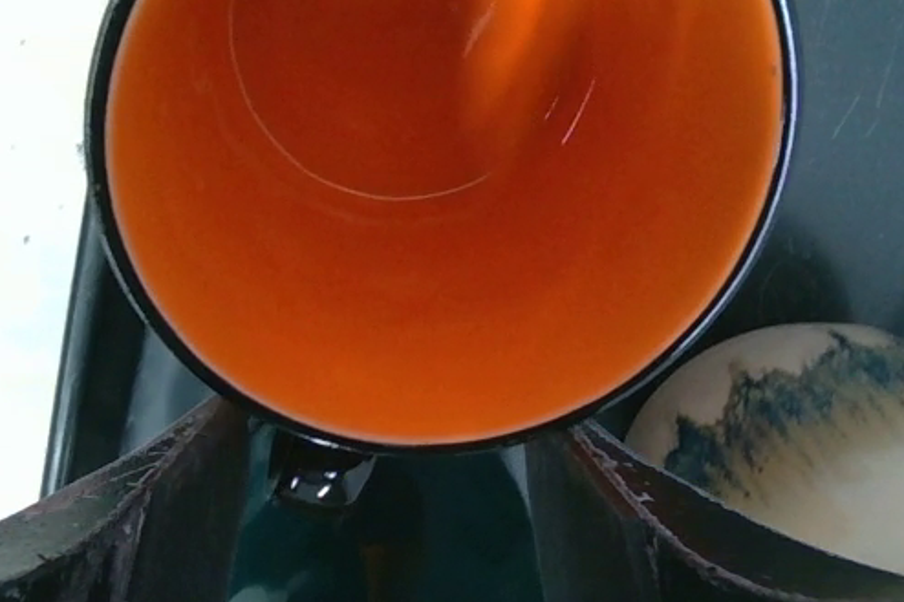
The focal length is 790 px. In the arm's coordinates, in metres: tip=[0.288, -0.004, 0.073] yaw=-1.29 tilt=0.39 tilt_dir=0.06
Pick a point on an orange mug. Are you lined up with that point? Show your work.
Orange mug: pixel (441, 86)
Going straight down, the gripper lands at: (368, 265)
Offset right in the image ≈ 0.013 m
Offset up in the image ≈ 0.050 m
Image right, in the arm's axes = (cos(yaw), sin(yaw)) = (cos(-1.29), sin(-1.29)) = (0.277, -0.961)
Image up, in the arm's axes = (-sin(yaw), cos(yaw)) = (0.961, 0.277)
Move = offset right × image right + offset up × image up = 0.013 × (0.277, -0.961) + 0.050 × (0.961, 0.277) = (0.052, 0.001) m
Goal = tip + move = (0.288, -0.004) + (0.052, 0.001) = (0.340, -0.003) m
Length of the move = √(0.052² + 0.001²) = 0.052 m
Lined up (within 0.02 m)? 0.052 ≥ 0.02, so no
